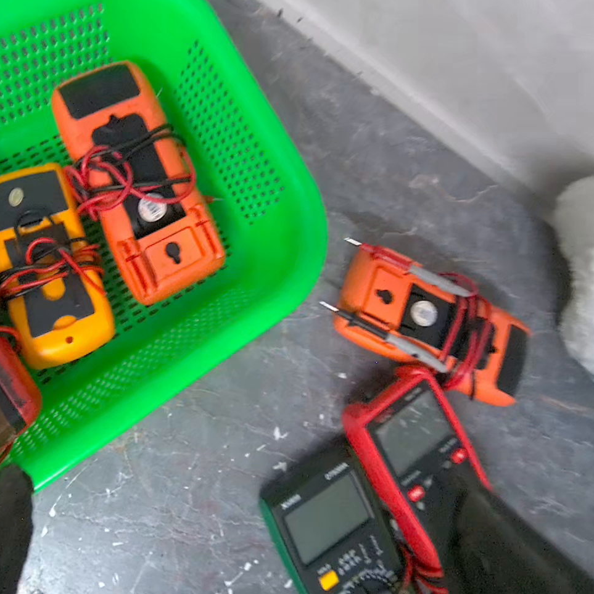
[request] If you rotated this photo by 180 degrees, would the dark green multimeter be the higher of the two, compared with the orange meter near x=131, y=174?
A: yes B: no
[reply] A
[request] Would nudging the orange meter near x=131, y=174 leftward in the camera's view give it more room from the red meter near x=406, y=434?
A: yes B: no
[reply] A
[request] To check whether a tray fits between them, you run a ruler from the red meter near x=406, y=434 toward the orange meter near x=131, y=174. Which way in the picture does it point, right or left?
A: right B: left
[reply] B
[request] If the picture loses rows of pixels from its top, does the red meter near x=406, y=434 outlast the orange meter near x=131, y=174?
A: yes B: no
[reply] A
